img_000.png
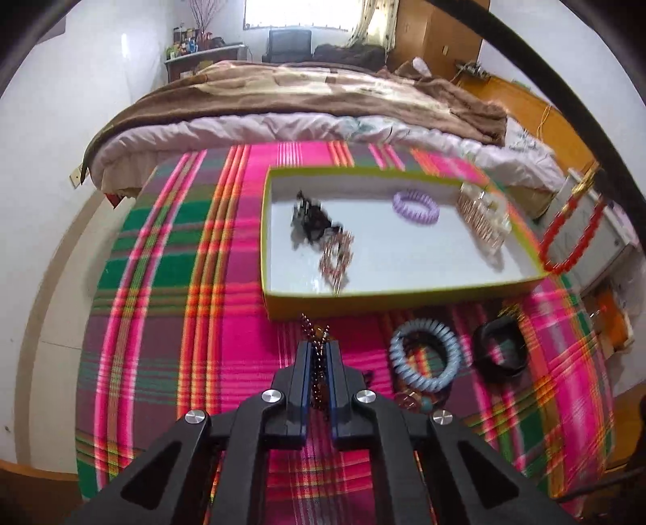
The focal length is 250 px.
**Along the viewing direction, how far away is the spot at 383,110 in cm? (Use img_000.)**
65.6

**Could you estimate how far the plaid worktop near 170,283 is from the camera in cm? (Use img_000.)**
17.6

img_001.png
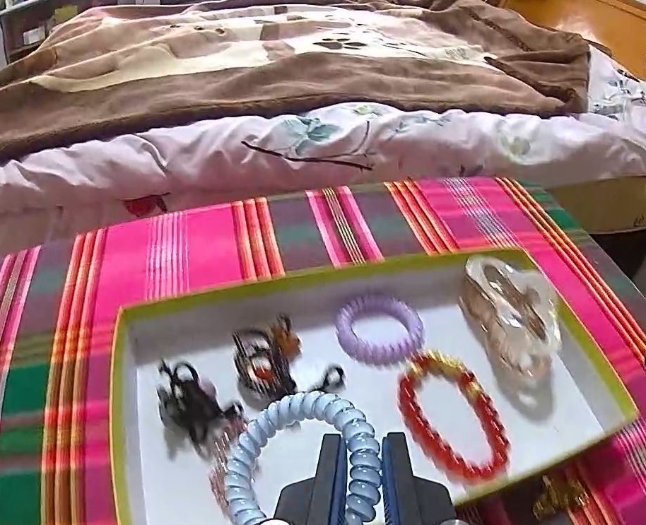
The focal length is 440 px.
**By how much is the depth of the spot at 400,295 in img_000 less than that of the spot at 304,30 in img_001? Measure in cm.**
102.7

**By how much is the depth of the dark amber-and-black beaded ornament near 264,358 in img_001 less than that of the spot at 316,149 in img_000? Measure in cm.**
7.9

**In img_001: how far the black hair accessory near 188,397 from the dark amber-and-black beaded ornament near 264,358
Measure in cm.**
4.9

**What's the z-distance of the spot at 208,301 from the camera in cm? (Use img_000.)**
17.1

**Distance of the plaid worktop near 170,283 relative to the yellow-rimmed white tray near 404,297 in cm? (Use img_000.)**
17.9

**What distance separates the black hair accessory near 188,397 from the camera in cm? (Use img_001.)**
21.0

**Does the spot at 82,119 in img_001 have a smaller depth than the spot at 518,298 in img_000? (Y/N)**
N

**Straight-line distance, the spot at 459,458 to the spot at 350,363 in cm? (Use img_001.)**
8.5

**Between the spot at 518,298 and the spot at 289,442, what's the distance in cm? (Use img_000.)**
25.8

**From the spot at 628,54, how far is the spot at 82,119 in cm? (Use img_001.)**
171.1

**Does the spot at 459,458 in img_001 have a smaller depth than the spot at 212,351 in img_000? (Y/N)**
N

